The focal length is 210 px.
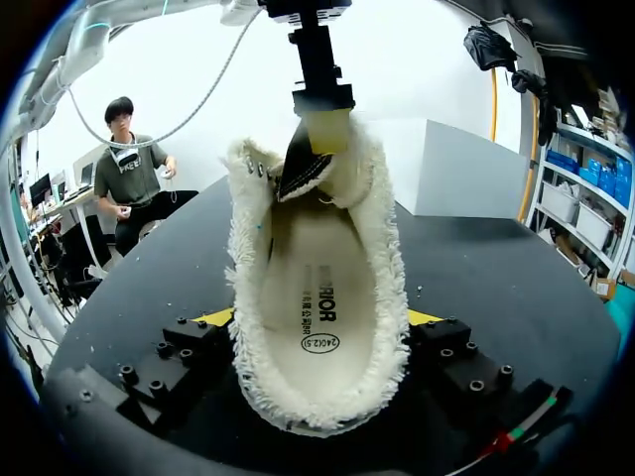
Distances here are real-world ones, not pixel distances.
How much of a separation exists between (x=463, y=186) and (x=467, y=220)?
56 mm

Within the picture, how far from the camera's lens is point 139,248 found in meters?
0.19

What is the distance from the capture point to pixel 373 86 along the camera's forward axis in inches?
45.44

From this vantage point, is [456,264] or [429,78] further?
[429,78]

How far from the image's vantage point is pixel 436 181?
0.848 feet

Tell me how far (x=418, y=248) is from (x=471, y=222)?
6.32 inches

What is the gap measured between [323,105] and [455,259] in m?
0.20

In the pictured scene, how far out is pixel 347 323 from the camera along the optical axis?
0.323 ft

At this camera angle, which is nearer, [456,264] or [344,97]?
[344,97]

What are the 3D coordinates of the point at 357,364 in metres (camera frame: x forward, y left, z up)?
(0.080, -0.017, -0.058)

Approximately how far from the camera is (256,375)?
0.06 metres

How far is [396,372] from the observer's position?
64mm

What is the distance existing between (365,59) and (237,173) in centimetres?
158.2

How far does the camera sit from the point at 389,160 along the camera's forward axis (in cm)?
34.8

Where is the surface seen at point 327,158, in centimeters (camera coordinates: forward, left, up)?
(9.8, -0.4, 3.8)

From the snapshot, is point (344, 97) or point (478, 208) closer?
point (344, 97)

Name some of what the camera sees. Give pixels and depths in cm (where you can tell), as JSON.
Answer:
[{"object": "insole", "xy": [316, 288], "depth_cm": 11.2}, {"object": "dark tongue", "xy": [299, 172]}]

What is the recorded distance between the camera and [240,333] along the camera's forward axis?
0.07 m
